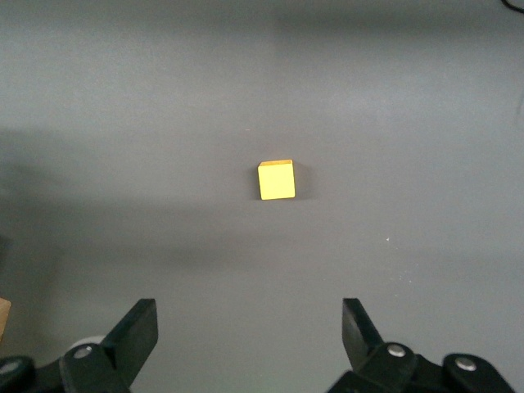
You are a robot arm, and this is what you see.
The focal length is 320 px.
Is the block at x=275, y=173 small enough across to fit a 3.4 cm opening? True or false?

False

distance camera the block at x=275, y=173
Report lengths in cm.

About 46.2 cm

